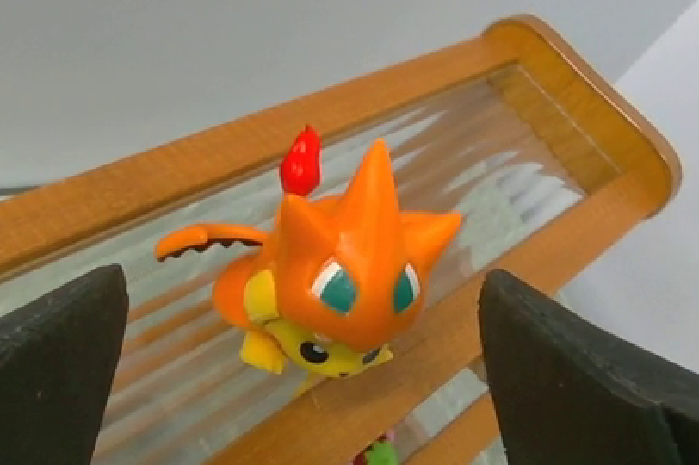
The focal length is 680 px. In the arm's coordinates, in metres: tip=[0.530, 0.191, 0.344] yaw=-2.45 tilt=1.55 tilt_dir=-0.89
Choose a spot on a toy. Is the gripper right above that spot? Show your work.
Toy: at (329, 285)
Going straight down, the gripper lands at: (297, 284)
Error right in the image: about 0.002 m
Error up in the image: about -0.010 m
Image right, in the arm's axes = (cos(yaw), sin(yaw)) = (cos(-2.45), sin(-2.45)) = (-0.770, -0.638)
Image up, in the arm's axes = (-sin(yaw), cos(yaw)) = (0.638, -0.770)
Move = error right * image right + error up * image up = 0.002 * (-0.770, -0.638) + (-0.010) * (0.638, -0.770) = (-0.008, 0.006) m
Target = tip + move = (0.530, 0.191) + (-0.008, 0.006) = (0.522, 0.197) m
Length of the move = sqrt((-0.008)^2 + 0.006^2) = 0.010 m
Lined up (within 0.02 m)? 0.010 < 0.02, so yes
